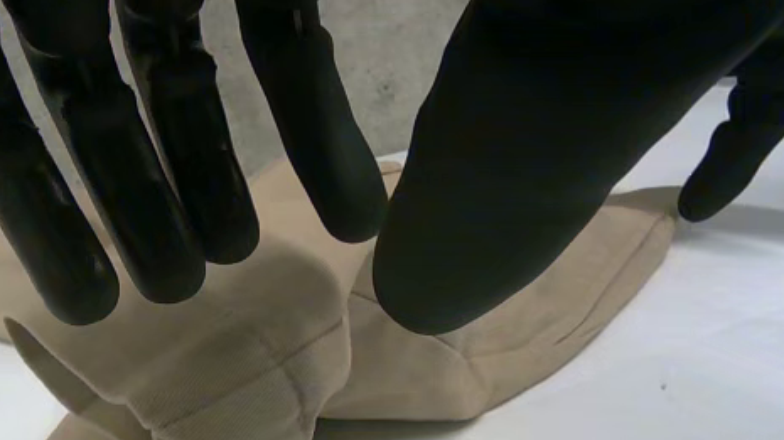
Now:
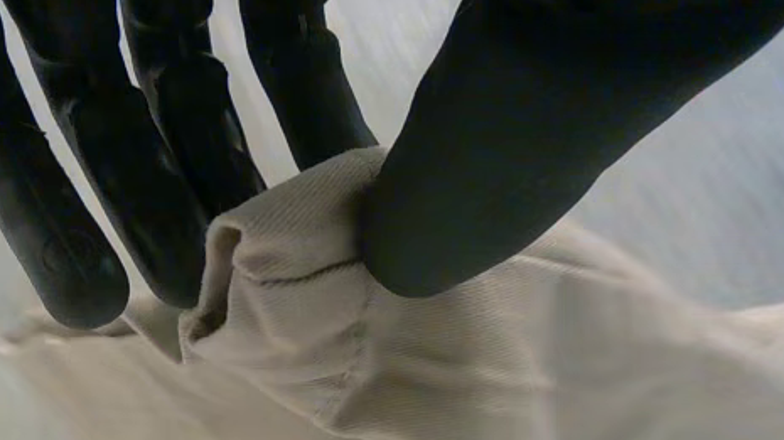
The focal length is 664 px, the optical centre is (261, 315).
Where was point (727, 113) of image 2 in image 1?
out of view
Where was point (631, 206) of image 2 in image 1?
out of view
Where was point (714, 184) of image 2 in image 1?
out of view
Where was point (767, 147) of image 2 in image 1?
out of view
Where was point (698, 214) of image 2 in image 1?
out of view
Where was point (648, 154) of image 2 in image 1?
out of view
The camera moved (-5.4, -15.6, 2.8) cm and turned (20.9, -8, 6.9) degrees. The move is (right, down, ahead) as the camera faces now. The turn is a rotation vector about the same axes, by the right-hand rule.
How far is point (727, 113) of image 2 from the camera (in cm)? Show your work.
Match in image 1: out of view, so can't triangulate
Depth by eye ≈ 85.9 cm
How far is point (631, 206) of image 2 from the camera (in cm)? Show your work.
Match in image 1: out of view, so can't triangulate
Depth by eye ≈ 82.1 cm
